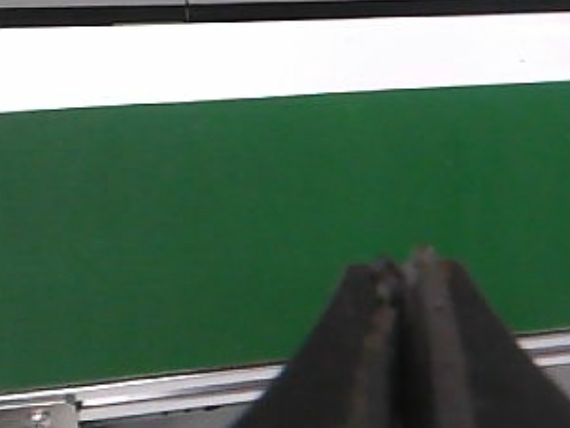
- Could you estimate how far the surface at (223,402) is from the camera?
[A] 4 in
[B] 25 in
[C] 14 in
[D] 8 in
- C
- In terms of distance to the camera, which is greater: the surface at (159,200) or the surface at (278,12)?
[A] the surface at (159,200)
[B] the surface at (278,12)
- B
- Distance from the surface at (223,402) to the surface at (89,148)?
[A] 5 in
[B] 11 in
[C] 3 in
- A
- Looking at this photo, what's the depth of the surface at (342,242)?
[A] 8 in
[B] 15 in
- B
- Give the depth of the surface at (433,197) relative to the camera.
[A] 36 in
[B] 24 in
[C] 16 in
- C
